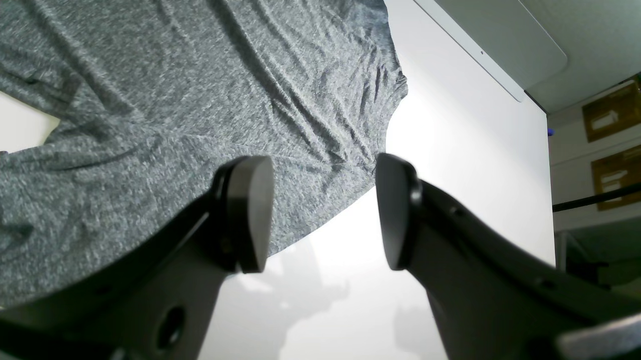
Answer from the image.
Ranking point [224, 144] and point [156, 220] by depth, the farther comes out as point [224, 144].
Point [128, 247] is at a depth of 0.197 m.
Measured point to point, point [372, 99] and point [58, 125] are 0.325 m apart.
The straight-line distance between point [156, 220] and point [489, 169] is 0.509 m.
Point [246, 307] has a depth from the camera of 0.223 m.
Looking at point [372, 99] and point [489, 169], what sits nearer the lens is point [372, 99].
